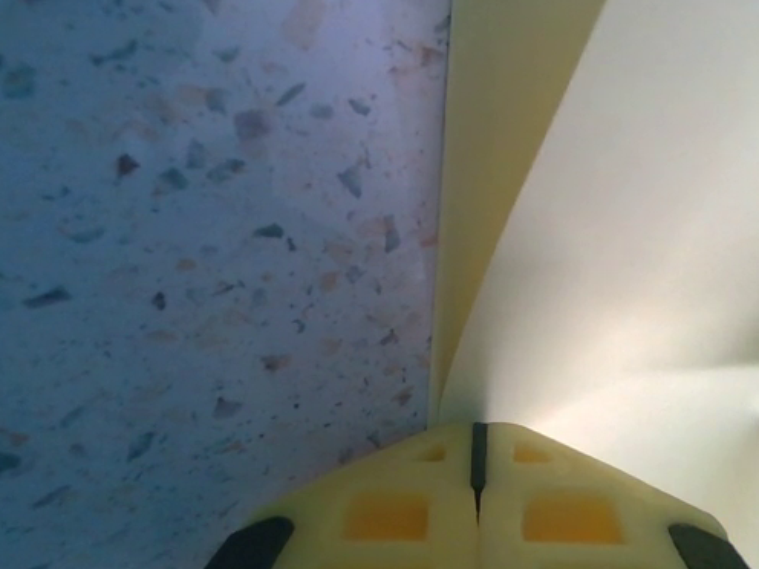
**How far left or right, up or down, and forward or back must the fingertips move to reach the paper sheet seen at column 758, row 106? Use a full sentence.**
The arm brings its fingertips to the paper sheet seen at column 758, row 106 by translating the gripper 1.8 in right, 1.8 in up and 1.3 in forward.

